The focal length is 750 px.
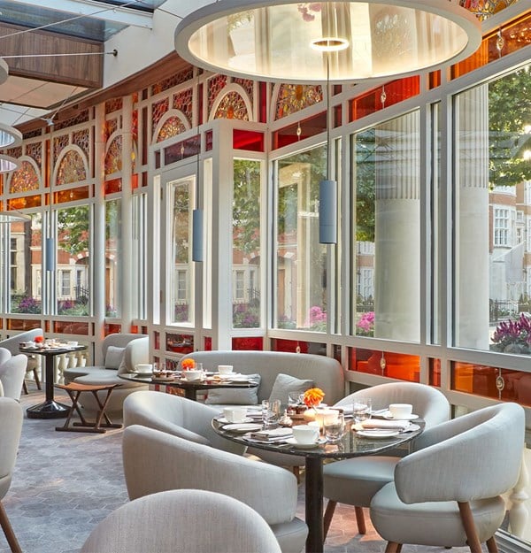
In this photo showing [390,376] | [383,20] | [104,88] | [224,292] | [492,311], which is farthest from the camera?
[104,88]

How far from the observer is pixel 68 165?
445 inches

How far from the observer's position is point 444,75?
188 inches

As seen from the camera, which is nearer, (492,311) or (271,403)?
(271,403)

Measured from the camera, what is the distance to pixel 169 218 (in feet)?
27.0

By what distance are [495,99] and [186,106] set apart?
5182 mm

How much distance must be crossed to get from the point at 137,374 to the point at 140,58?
393cm

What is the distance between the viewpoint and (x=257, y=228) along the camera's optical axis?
7277 mm

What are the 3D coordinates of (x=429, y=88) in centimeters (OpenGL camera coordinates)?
(108, 124, -494)

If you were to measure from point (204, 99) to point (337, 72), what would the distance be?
520 centimetres

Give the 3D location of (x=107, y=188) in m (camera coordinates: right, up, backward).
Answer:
(-2.24, 1.24, -10.58)

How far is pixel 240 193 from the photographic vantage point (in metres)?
7.22

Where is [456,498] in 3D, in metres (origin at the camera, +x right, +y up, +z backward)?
(0.80, -0.93, -3.14)

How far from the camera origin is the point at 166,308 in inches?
325

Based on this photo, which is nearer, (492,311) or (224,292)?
(492,311)

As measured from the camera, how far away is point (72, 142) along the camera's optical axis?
11.2 m

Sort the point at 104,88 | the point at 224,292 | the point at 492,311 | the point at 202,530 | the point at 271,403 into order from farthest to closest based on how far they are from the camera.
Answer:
the point at 104,88
the point at 224,292
the point at 492,311
the point at 271,403
the point at 202,530

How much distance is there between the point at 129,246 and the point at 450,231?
6.15 metres

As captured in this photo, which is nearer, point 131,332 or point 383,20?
point 383,20

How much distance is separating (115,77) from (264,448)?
678 centimetres

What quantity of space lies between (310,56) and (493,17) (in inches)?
61.2

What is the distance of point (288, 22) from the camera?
9.53 ft

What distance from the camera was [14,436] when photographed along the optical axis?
12.6 ft
